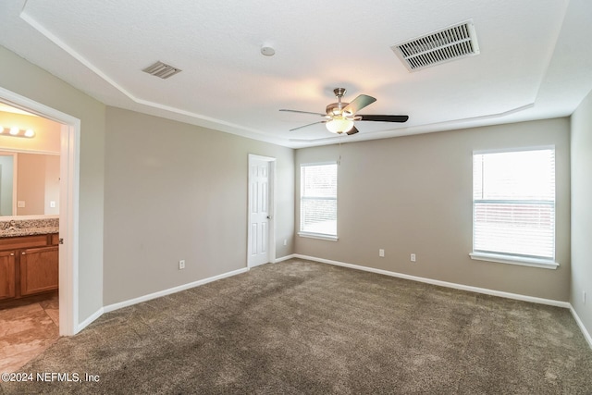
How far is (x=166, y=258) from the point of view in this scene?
154 inches

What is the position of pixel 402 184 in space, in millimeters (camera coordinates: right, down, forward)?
(1904, -231, 4832)

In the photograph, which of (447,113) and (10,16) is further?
(447,113)

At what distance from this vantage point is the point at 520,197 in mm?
3838

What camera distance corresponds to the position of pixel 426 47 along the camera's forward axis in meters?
2.06

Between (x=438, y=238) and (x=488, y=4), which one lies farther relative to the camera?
(x=438, y=238)

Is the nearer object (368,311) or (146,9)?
(146,9)

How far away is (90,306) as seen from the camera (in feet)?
9.97

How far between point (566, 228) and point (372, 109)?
2.96 m

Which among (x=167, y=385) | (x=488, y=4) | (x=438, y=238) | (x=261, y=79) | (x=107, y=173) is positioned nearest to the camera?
(x=488, y=4)

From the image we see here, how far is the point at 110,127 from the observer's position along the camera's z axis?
10.9 feet

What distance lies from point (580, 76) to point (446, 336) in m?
2.70

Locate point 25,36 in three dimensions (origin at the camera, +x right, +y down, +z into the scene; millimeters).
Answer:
(-1866, -1110, 1870)

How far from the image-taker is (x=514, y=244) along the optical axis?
3900mm

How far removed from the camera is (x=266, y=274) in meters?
4.93

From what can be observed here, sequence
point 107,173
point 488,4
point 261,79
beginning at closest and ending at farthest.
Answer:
point 488,4 < point 261,79 < point 107,173

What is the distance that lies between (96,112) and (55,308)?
8.38 feet

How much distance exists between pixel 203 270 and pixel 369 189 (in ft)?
10.8

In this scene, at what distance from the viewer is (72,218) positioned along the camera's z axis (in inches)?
108

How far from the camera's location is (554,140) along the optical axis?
11.8 ft

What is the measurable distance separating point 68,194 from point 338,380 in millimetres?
3089

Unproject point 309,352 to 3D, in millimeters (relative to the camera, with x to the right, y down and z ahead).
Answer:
(125, 1444, 2520)

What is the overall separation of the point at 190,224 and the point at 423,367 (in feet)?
11.4
